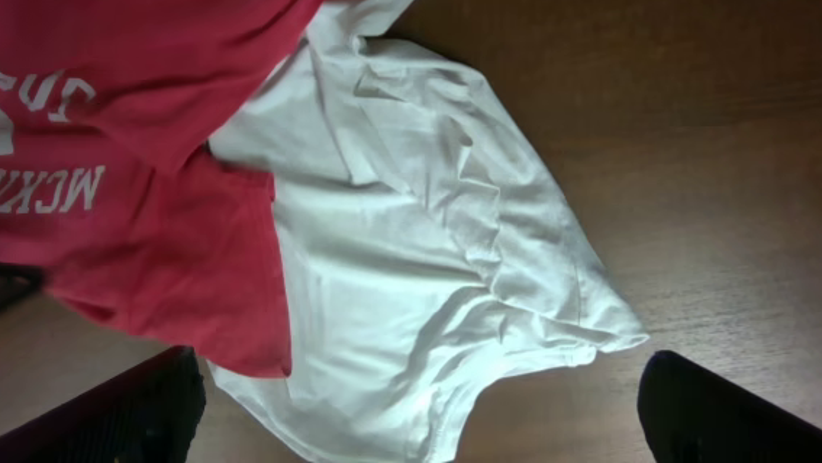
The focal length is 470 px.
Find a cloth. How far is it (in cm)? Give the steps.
Location: (451, 295)
Edges: (278, 70), (464, 421)
Apparent span = √((464 - 278)² + (421 - 70)²) = 397 px
True span ≈ 33.1 cm
Distance = focal length · true span / apparent span = 470 · 33.1 / 397 = 39.2 cm
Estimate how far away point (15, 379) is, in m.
0.46
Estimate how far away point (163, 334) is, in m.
0.41
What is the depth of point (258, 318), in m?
0.41
